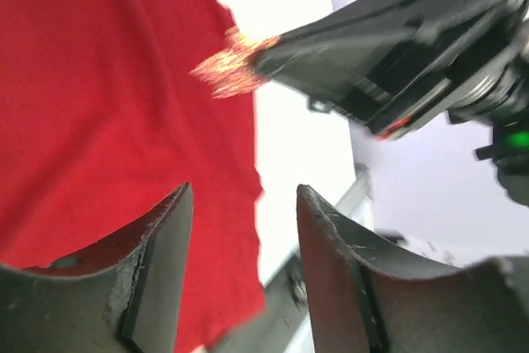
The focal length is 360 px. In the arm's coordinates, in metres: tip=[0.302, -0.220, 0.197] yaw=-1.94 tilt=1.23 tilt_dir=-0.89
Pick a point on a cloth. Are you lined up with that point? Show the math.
Cloth: at (81, 20)
Where the gripper would land, going straight down: (34, 183)
Gap right in the image ~ 0.030 m
Gap up in the image ~ 0.132 m
Image right, in the arm's axes = (cos(yaw), sin(yaw)) = (cos(-1.94), sin(-1.94)) = (-0.361, -0.933)
Image up, in the arm's axes = (-sin(yaw), cos(yaw)) = (0.933, -0.361)
Move = gap right * image right + gap up * image up = 0.030 * (-0.361, -0.933) + 0.132 * (0.933, -0.361) = (0.112, -0.076) m
New position = tip + move = (0.302, -0.220) + (0.112, -0.076) = (0.414, -0.296) m
Distance to move = sqrt(0.112**2 + (-0.076)**2) = 0.135 m
Lined up (within 0.02 m)? 0.135 >= 0.02, so no
